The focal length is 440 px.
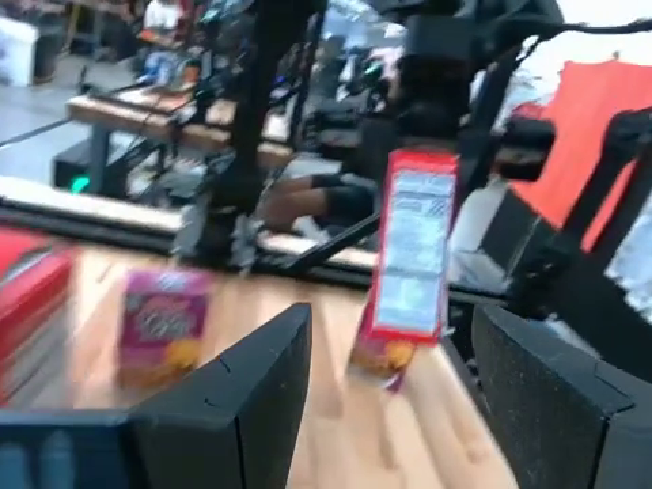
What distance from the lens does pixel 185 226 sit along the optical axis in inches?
29.94

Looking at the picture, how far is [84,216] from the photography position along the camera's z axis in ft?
2.441

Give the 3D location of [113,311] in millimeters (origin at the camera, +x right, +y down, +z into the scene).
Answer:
(-259, 83, 557)

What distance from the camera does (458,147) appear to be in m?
0.334

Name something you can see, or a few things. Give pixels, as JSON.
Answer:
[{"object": "held box", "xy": [409, 258]}]

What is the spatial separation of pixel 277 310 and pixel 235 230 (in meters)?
0.155

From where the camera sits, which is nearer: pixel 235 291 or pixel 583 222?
pixel 235 291

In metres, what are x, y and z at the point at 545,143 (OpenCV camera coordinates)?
(0.163, -0.075, 0.316)

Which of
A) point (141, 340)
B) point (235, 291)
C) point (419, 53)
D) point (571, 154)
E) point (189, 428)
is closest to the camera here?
point (189, 428)

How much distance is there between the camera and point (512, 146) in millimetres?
319

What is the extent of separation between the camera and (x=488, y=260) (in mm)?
3810

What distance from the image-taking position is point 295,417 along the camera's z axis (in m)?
0.088

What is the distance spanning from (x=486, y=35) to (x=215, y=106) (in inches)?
74.05

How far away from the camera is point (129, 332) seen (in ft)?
1.341

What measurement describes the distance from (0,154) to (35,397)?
12.411 feet

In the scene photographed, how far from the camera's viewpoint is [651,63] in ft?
8.975

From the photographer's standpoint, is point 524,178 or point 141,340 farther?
point 141,340

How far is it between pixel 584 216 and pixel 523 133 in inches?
22.40
